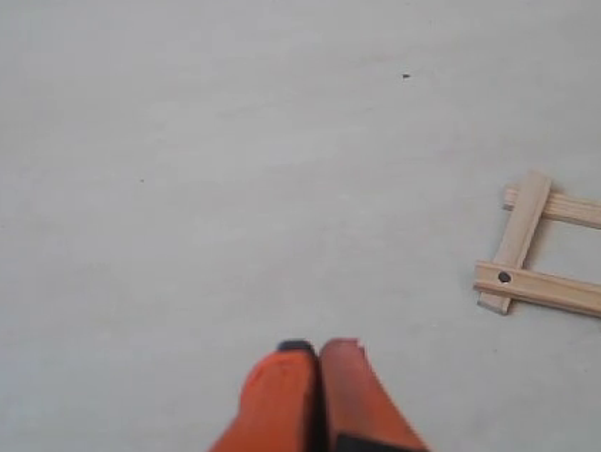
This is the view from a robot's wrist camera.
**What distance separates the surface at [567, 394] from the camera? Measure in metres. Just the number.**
0.403

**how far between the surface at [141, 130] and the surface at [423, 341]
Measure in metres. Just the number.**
0.251

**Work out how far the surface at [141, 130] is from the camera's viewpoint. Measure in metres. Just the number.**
0.510

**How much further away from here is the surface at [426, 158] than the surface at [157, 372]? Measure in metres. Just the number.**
0.103

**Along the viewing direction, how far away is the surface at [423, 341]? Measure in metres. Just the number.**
0.419

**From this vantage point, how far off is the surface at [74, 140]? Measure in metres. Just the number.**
0.501

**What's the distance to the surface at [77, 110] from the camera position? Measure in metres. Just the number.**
0.518

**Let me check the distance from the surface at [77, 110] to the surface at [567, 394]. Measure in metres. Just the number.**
0.382

